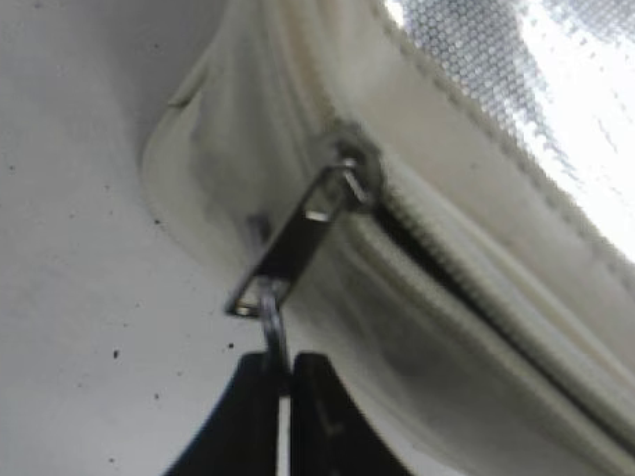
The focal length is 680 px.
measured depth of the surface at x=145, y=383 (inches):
8
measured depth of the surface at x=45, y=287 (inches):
8
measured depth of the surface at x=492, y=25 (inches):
4
